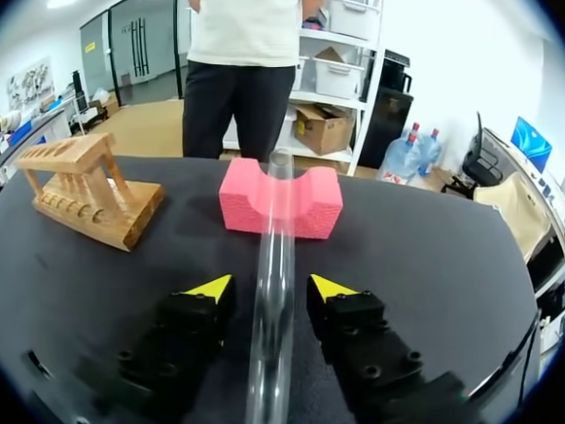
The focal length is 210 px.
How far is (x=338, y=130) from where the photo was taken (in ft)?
4.162

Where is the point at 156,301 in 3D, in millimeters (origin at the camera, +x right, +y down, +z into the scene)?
(-81, 60, 106)

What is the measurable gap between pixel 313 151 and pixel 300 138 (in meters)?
0.145

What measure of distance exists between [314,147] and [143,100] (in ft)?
10.938

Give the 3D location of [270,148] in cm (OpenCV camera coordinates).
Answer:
(-4.4, -24.2, 75.6)

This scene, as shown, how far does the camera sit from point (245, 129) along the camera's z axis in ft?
2.205

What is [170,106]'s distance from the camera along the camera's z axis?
241.9cm

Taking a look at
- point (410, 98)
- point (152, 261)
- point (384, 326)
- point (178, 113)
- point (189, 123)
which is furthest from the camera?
point (178, 113)

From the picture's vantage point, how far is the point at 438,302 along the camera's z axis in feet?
0.381

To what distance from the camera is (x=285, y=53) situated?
0.475m

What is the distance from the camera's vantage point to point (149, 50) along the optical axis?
6.558ft

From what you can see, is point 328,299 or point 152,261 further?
point 152,261

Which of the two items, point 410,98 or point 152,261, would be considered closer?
point 152,261

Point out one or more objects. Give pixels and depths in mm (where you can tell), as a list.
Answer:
- wooden rack (88,185)
- pink foam block (315,210): 137 mm
- clear glass test tube (272,299)

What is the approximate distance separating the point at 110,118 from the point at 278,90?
349.3 cm

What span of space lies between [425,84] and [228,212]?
1.960 metres

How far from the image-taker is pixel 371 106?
3.567 ft

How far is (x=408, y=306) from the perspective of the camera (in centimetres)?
11.7
